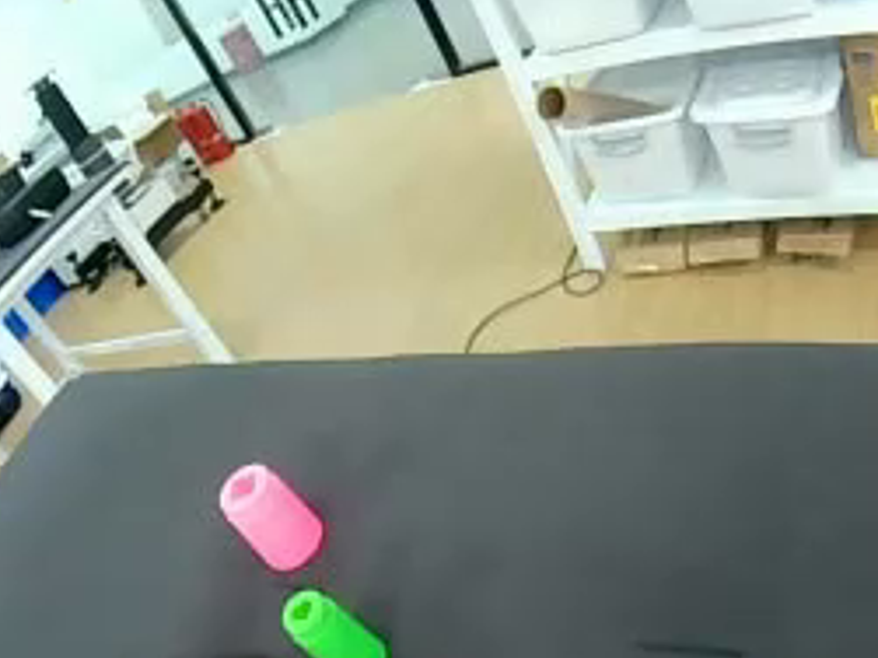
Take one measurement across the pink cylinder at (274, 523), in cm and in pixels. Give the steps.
Real size ≈ 6.6 cm
Edge pixels: (229, 477), (310, 559)
Apparent size = √((310 - 229)² + (559 - 477)²) = 115 px
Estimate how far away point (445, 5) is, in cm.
300.9
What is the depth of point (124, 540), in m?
0.499
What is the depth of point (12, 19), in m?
3.234
